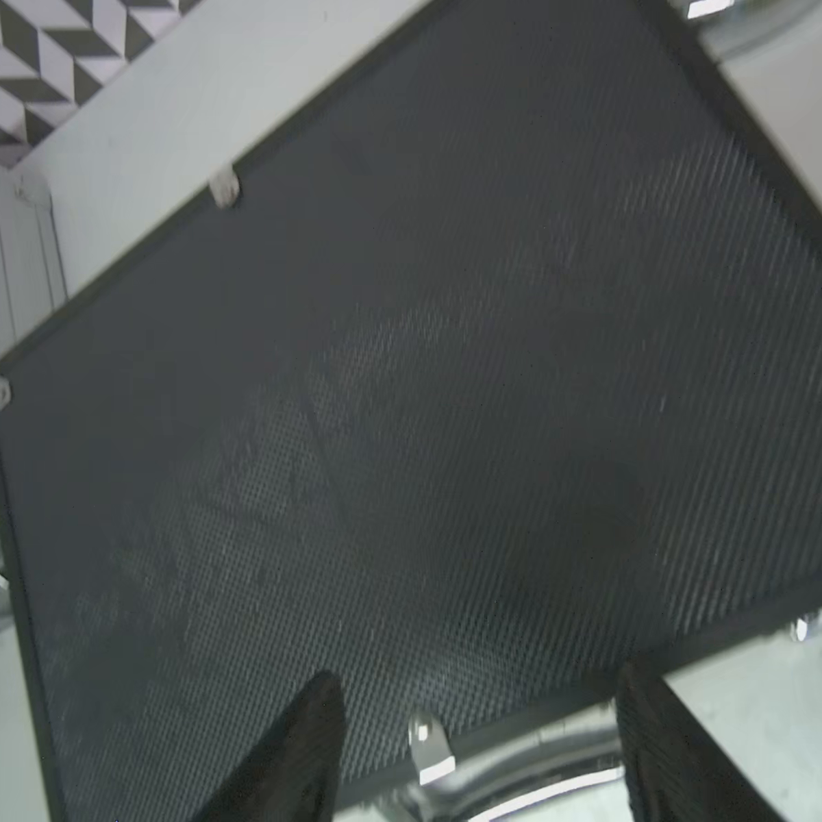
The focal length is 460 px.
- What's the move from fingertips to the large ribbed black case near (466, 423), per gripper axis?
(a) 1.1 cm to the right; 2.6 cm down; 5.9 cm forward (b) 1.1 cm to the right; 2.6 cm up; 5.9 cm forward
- (b)
